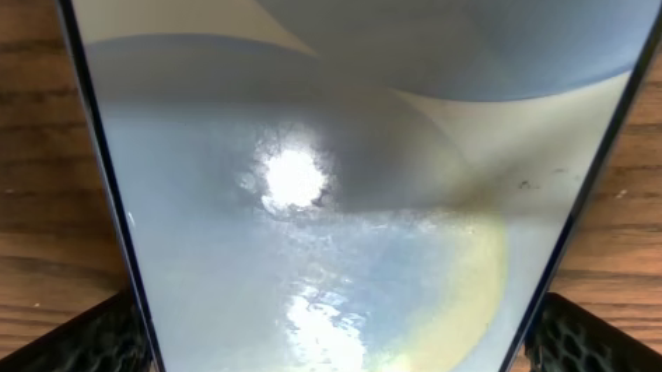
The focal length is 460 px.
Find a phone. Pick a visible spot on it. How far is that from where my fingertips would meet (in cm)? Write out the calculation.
Where the fingertips would meet: pixel (339, 312), depth: about 9.5 cm
Phone: pixel (363, 63), depth: about 6.4 cm
Forward = object depth - fingertip depth = 6.4 - 9.5 = -3.1 cm
Right of the fingertips: about 0.4 cm
Down from the fingertips: about -4.6 cm
Distance = sqrt(forward^2 + right^2 + down^2) = sqrt((-3.1)^2 + 0.4^2 + (-4.6)^2) = 5.6 cm
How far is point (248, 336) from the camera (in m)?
0.09
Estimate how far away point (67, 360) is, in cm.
6.9
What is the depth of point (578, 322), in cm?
7.8
